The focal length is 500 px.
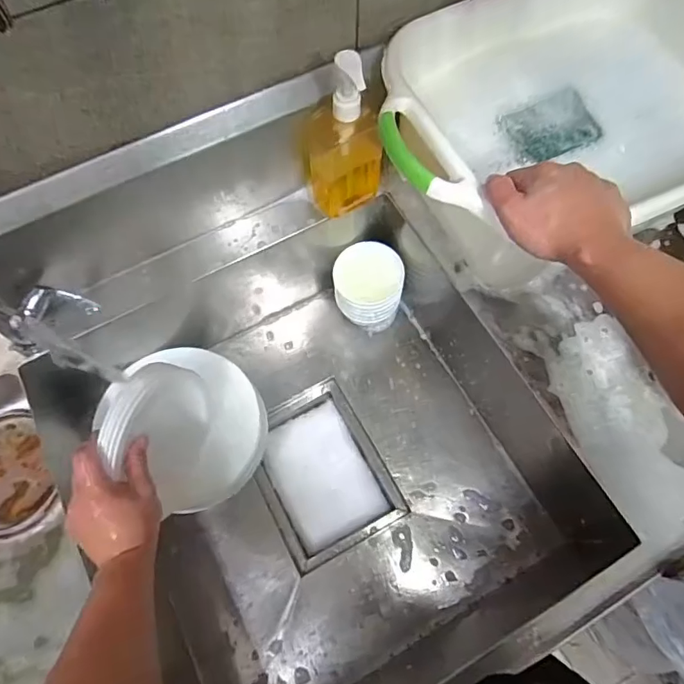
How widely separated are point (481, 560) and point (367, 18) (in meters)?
0.716

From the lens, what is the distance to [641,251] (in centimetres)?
38.3

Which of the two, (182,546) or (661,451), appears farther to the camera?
(182,546)

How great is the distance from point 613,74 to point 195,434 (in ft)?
2.286

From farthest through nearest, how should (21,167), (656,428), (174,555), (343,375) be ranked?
(343,375)
(174,555)
(656,428)
(21,167)

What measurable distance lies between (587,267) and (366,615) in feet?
1.794

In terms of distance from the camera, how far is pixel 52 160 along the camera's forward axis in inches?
20.36

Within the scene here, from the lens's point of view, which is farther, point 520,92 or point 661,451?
point 520,92

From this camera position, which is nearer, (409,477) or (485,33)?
(485,33)

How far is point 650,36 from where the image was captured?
1.884 ft

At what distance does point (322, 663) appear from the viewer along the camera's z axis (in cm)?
66.7

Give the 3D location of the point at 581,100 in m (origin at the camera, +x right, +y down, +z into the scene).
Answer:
(0.298, -0.300, 0.617)

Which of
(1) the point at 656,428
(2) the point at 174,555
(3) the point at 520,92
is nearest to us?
(1) the point at 656,428

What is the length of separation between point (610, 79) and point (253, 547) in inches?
31.10

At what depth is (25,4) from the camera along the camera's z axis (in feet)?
1.276

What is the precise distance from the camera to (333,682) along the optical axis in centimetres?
65.6

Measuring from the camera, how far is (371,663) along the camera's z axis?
662mm

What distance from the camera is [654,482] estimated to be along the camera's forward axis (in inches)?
21.77

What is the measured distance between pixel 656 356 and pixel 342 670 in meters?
0.570

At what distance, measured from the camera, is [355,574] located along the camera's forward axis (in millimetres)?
708

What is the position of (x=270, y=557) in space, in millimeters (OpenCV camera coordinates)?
(-105, 316, 728)

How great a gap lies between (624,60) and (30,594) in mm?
965

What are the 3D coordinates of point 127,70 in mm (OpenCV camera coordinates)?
(-206, -260, 476)
